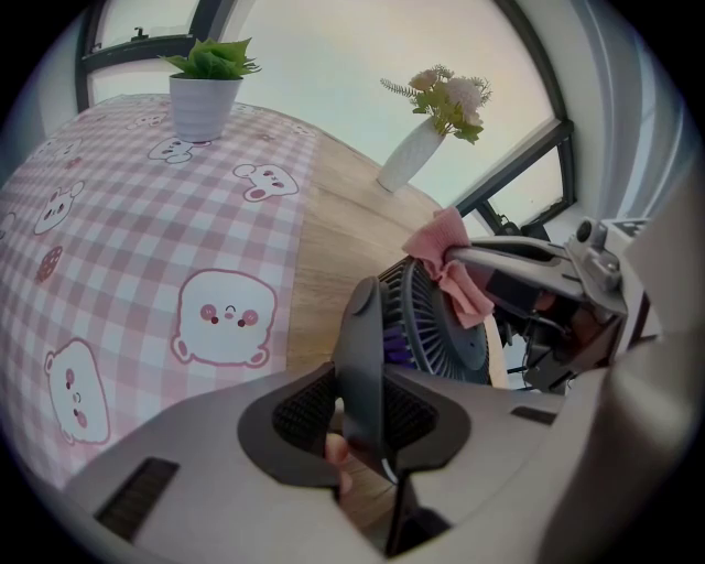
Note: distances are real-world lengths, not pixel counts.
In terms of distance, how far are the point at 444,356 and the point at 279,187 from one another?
25.6 cm

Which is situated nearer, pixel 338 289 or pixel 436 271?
pixel 436 271

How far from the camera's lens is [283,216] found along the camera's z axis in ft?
0.591

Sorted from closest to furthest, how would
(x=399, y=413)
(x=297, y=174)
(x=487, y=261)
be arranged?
(x=399, y=413) → (x=487, y=261) → (x=297, y=174)

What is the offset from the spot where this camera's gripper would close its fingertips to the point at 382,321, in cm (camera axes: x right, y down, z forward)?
(1.4, -2.7, 0.1)

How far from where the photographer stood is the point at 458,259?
0.376ft

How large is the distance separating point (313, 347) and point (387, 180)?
0.394 m

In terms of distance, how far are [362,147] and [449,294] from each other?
28.31 inches

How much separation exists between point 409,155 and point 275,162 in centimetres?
27.1

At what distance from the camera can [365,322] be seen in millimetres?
107

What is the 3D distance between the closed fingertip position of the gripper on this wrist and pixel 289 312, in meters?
0.074

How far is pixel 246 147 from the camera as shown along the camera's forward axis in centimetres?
19.7

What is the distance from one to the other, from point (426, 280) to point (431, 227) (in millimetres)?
43

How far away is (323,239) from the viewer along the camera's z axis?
19.7 cm

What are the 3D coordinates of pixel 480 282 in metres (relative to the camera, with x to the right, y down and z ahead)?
(0.094, 0.000, 0.103)

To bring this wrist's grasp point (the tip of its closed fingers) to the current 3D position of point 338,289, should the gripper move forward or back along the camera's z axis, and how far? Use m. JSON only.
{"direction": "forward", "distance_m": 0.068}

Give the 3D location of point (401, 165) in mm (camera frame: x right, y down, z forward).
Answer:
(113, -261, 320)

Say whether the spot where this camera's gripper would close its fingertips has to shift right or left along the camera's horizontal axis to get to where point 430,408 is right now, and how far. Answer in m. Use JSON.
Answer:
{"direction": "right", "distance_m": 0.022}

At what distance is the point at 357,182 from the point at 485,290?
317 mm

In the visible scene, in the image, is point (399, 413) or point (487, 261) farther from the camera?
point (487, 261)

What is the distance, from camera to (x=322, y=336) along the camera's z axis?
0.146m

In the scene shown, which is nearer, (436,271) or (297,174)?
(436,271)

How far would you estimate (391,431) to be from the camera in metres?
0.071

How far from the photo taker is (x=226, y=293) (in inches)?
4.58

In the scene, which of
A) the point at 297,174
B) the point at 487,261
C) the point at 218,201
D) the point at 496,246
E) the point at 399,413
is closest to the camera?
the point at 399,413

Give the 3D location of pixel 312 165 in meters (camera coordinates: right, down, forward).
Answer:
(-0.070, -0.211, 0.261)

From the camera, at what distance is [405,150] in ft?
0.968
